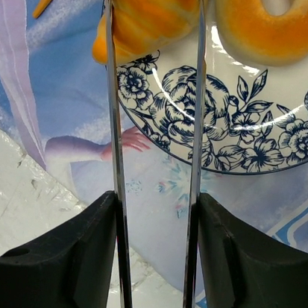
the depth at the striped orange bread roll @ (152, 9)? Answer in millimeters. about 177 millimeters
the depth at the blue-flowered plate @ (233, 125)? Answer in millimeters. about 236 millimeters
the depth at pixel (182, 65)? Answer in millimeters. about 236 millimeters
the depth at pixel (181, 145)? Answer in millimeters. about 239 millimeters
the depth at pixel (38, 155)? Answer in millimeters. about 287 millimeters
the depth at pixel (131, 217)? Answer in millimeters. about 279 millimeters
